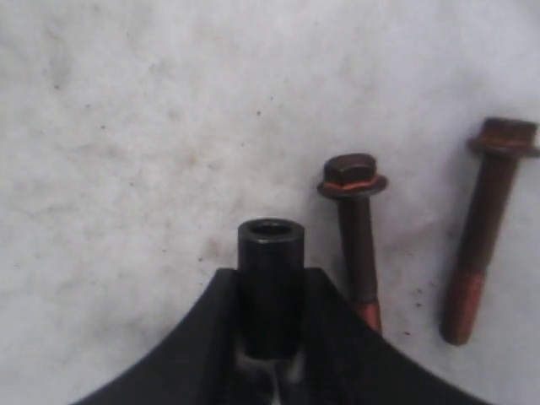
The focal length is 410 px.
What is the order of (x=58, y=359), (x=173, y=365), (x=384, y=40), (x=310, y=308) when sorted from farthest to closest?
(x=58, y=359)
(x=384, y=40)
(x=310, y=308)
(x=173, y=365)

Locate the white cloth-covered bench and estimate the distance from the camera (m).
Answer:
[127,126], 0.128 m

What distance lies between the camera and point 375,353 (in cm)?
7.5

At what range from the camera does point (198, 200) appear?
0.134m

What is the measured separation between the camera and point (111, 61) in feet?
0.404

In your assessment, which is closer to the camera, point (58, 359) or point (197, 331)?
point (197, 331)

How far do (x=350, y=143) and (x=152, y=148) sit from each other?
0.062 metres

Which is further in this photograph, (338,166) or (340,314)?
(338,166)

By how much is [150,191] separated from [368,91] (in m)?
0.075

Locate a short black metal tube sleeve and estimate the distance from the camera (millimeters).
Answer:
(270,257), 101 millimeters

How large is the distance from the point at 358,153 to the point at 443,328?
6.8 centimetres

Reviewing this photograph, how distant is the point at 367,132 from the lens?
0.426 feet

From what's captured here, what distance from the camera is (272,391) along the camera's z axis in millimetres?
110

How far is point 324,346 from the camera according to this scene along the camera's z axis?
0.084m

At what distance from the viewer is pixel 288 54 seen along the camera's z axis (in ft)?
0.405

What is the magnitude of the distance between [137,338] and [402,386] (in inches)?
4.22

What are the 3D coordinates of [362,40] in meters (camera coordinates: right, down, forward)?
(0.027, -0.042, 0.123)

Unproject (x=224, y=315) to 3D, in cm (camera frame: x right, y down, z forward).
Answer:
(-1.0, 2.9, 8.9)

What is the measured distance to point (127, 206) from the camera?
0.441ft
